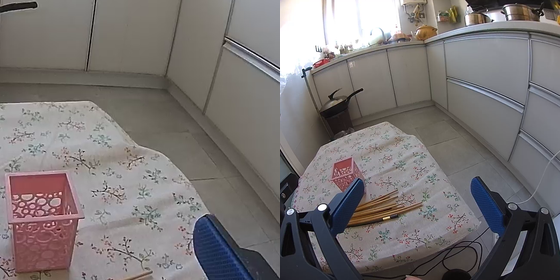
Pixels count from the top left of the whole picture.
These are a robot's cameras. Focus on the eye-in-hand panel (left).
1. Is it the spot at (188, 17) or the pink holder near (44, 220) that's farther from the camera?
The spot at (188, 17)
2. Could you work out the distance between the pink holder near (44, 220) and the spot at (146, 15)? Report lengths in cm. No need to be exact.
128cm
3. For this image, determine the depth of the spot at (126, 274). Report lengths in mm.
386mm
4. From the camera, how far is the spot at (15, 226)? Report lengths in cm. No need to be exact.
30cm
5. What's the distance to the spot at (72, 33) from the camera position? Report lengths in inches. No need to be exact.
52in
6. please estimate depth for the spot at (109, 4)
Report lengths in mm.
1309mm
